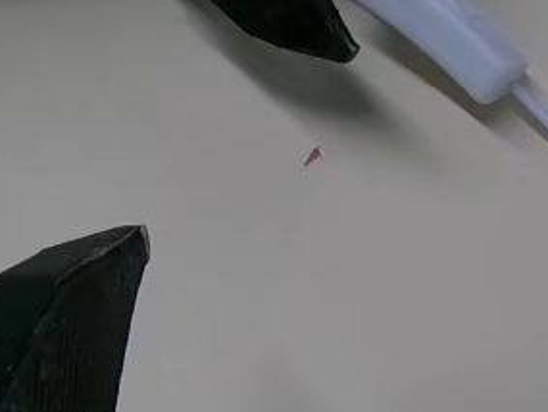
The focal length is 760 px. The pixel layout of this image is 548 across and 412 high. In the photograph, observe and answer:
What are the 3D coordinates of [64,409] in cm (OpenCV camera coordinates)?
(-2.0, 2.0, 7.6)

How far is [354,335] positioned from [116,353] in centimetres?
10.1

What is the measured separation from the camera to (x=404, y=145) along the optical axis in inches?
8.63

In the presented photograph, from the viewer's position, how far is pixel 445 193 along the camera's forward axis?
0.21 metres

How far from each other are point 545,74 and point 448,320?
90 mm

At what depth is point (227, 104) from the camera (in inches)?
9.19

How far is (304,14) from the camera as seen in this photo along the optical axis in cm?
20.0

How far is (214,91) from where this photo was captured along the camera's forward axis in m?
0.24

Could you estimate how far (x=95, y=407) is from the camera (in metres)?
0.09

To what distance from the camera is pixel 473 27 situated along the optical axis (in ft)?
0.67

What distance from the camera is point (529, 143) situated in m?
0.21

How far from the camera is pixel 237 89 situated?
23.6cm

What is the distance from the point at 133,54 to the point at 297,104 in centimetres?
5.8

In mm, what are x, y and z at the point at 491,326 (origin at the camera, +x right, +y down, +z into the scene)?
(53, 29, 184)

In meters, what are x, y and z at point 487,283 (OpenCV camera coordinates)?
(0.055, 0.020, 0.192)
